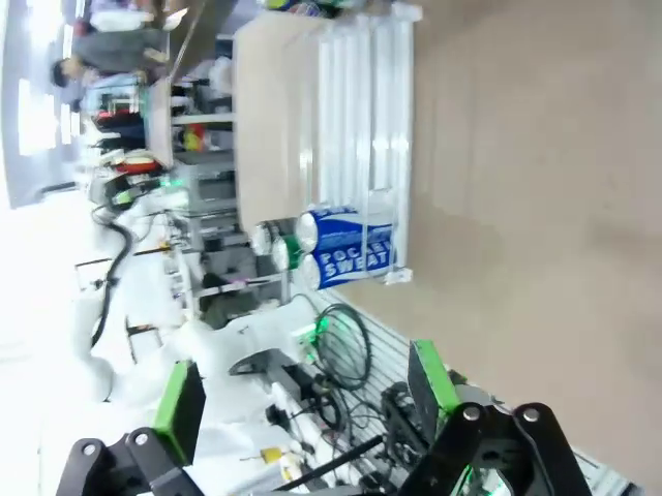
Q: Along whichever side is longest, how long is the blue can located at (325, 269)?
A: Roughly 13.0 cm.
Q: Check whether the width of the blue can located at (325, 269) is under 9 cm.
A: Yes.
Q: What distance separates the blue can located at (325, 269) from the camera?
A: Roughly 46.7 cm.
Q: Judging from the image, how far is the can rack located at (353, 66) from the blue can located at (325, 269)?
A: Roughly 31.8 cm.
